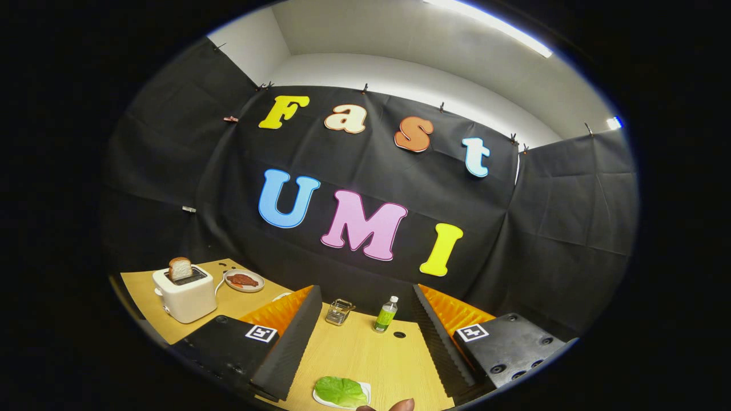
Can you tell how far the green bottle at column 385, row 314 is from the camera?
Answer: 0.617 metres
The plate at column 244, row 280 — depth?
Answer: 0.684 metres
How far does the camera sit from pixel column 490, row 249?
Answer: 0.851 metres
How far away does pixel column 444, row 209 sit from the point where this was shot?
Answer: 0.876 metres
